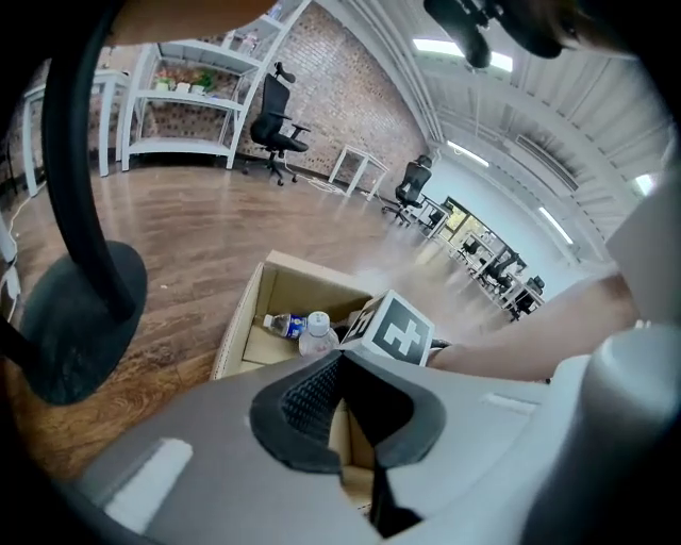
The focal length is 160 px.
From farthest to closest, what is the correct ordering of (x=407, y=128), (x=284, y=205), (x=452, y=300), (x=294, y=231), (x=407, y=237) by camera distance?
(x=407, y=128) → (x=407, y=237) → (x=452, y=300) → (x=284, y=205) → (x=294, y=231)

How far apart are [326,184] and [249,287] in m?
2.574

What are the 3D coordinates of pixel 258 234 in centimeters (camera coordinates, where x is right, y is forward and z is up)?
(-39.2, 71.4, 17.3)

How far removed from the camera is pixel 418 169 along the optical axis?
225.3cm

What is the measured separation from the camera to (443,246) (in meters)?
3.750

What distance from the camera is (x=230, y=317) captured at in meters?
0.388

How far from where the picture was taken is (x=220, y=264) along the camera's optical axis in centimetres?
49.2

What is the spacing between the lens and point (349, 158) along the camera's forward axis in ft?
9.162

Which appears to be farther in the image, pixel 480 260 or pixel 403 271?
pixel 480 260

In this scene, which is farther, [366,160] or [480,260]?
[480,260]

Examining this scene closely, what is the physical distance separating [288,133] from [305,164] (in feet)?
1.970

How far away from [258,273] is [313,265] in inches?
6.97

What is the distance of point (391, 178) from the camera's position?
4.142m

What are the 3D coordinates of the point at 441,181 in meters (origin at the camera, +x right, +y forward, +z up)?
(3.237, 4.239, 2.855)

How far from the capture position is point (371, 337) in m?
0.114

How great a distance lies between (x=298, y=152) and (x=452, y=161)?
15.662ft

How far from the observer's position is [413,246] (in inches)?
78.80

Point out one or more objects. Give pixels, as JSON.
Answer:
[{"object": "white ceiling", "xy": [553, 139]}, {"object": "black swivel office chair", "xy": [275, 118]}, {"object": "red-brown brick wall", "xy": [351, 97]}]
